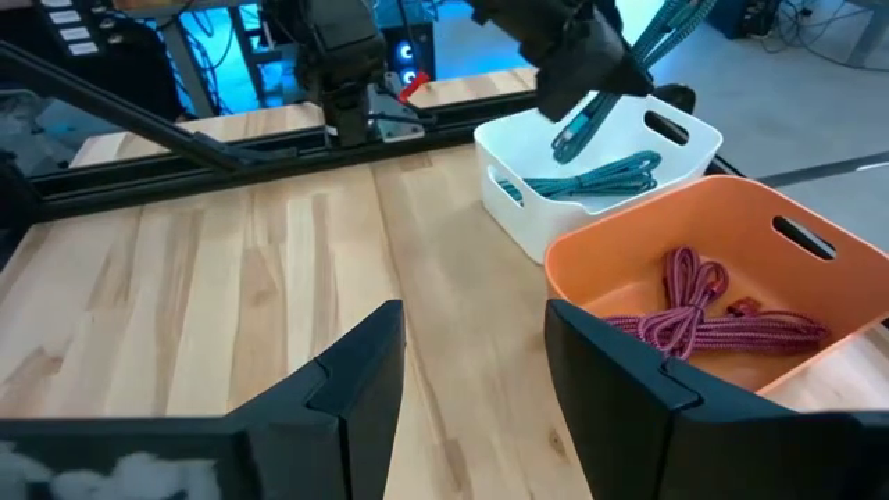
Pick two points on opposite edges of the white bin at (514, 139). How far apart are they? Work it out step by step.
Real size ~ 20.6 cm
Edges: (487, 206), (673, 107)
Size in the image = sqrt((673 - 487)**2 + (206 - 107)**2) = 211 px
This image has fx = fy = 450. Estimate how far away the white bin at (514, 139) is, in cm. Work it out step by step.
Distance = focal length * real size / size in the image = 450 * 20.6 / 211 = 43.9 cm
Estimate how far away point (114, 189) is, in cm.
49.9
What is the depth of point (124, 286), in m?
0.411
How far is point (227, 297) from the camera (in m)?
0.396
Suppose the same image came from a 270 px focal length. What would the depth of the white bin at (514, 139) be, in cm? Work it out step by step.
Distance = focal length * real size / size in the image = 270 * 20.6 / 211 = 26.4 cm
